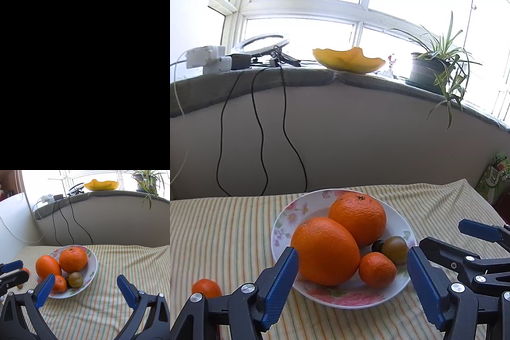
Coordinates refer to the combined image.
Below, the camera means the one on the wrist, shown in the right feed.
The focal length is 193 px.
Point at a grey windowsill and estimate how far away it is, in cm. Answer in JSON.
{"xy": [294, 78], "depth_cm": 32.4}
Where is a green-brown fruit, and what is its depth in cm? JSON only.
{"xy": [396, 249], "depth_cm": 20.3}
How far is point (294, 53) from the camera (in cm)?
83.3
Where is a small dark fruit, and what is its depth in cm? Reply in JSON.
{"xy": [378, 246], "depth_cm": 22.5}
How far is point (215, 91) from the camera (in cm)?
27.5
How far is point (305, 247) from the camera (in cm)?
16.0
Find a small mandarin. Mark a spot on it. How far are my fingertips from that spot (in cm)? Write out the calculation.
Where the fingertips would meet: at (352, 249), depth: about 13.1 cm
Small mandarin: at (377, 270), depth: about 17.1 cm
Forward = object depth - fingertip depth = 17.1 - 13.1 = 4.0 cm
Right of the fingertips: about 2.3 cm
Down from the fingertips: about 3.2 cm
Total distance = sqrt(forward^2 + right^2 + down^2) = sqrt(4.0^2 + 2.3^2 + 3.2^2) = 5.6 cm
